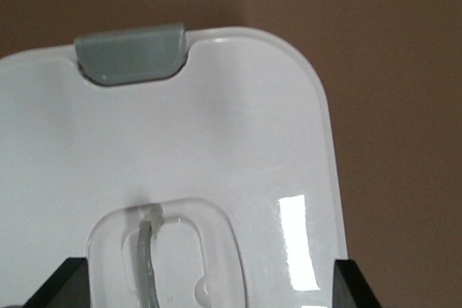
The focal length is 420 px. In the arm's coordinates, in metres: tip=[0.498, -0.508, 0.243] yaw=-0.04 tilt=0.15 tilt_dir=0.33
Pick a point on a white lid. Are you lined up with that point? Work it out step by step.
White lid: pixel (213, 132)
Where the gripper would land: (198, 220)
Error right in the image ≈ 0.011 m
Error up in the image ≈ 0.054 m
Image right, in the arm's axes = (cos(yaw), sin(yaw)) = (cos(-0.04), sin(-0.04)) = (0.999, -0.040)
Image up, in the arm's axes = (-sin(yaw), cos(yaw)) = (0.040, 0.999)
Move = error right × image right + error up × image up = 0.011 × (0.999, -0.040) + 0.054 × (0.040, 0.999) = (0.013, 0.054) m
Target = tip + move = (0.498, -0.508) + (0.013, 0.054) = (0.511, -0.454) m
Length of the move = √(0.013² + 0.054²) = 0.056 m
Lined up (within 0.02 m)? 0.056 ≥ 0.02, so no
